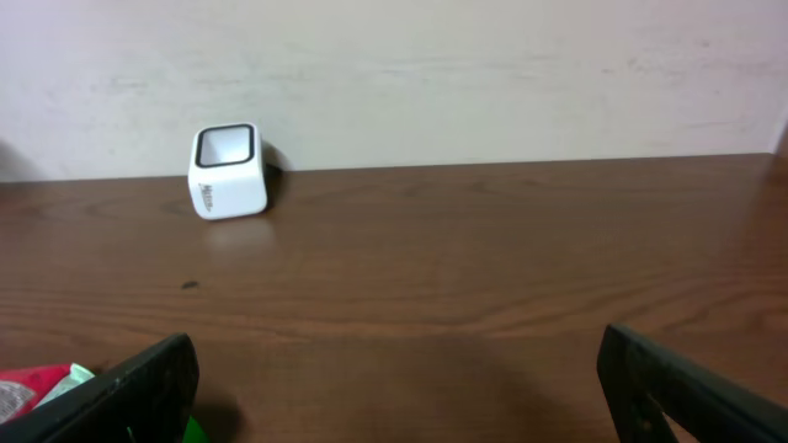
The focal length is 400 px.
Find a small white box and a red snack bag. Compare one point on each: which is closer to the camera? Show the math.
Small white box: at (225, 167), depth: about 47.1 cm
Red snack bag: at (26, 383), depth: about 26.6 cm
Compare the depths: 26.6 < 47.1
Answer: red snack bag
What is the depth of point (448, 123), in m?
0.569
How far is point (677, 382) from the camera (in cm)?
7.0
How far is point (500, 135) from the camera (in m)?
0.576
